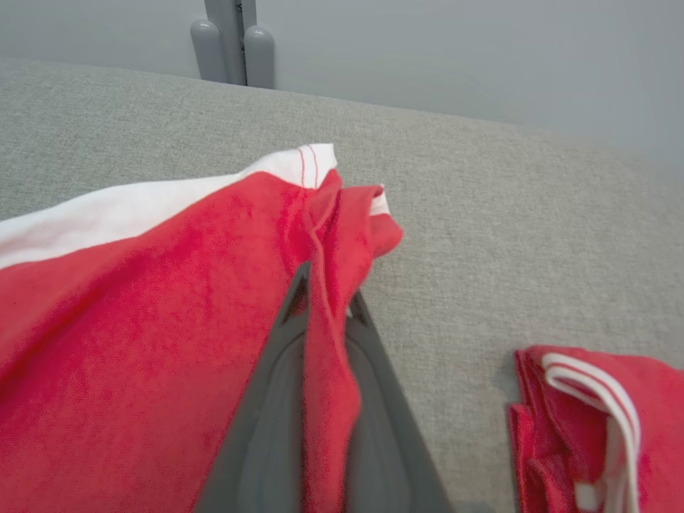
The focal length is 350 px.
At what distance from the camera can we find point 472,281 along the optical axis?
0.19 metres

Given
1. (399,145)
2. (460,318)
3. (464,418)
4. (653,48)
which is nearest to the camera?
(464,418)

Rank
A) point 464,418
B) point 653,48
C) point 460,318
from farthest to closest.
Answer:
point 653,48
point 460,318
point 464,418

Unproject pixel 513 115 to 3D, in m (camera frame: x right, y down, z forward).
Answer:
(0.257, -0.213, 0.528)

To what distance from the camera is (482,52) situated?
0.45 metres

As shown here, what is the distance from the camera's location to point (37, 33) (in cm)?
43.7

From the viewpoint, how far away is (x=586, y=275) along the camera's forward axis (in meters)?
0.21

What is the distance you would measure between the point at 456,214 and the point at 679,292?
151mm

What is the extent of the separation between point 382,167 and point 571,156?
155 mm

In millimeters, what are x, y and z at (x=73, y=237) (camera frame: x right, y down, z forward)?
(-114, -8, 141)

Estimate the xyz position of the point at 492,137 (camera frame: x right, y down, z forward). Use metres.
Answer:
(0.110, -0.087, 0.258)

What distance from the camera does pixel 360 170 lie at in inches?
8.36

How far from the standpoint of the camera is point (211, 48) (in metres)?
0.45

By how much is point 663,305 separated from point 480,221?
12.1cm

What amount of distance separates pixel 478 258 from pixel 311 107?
0.496 ft

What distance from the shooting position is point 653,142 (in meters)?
0.55

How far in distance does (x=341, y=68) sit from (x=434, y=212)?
1.202 feet

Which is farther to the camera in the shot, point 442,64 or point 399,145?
point 442,64

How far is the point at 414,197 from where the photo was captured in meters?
0.21

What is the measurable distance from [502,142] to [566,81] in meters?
0.33

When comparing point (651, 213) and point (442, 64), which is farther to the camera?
point (442, 64)

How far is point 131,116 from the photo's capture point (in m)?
0.21

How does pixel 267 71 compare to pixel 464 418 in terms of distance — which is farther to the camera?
pixel 267 71
